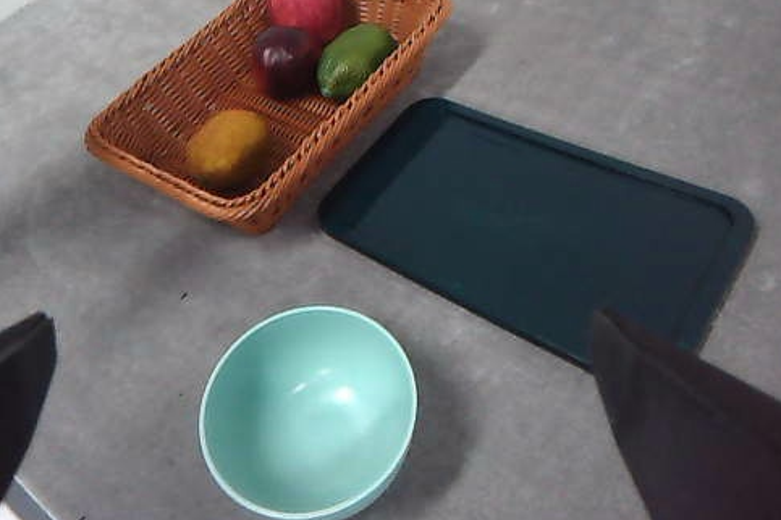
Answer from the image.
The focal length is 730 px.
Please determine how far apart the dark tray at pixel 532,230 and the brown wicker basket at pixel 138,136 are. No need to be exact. It's about 33 centimeters.
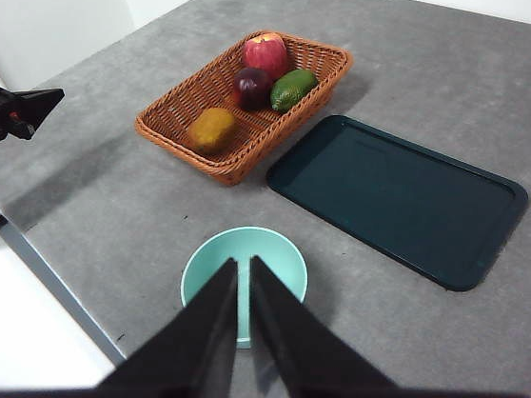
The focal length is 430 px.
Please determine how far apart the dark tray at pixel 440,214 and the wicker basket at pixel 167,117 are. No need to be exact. It's about 38 centimeters.
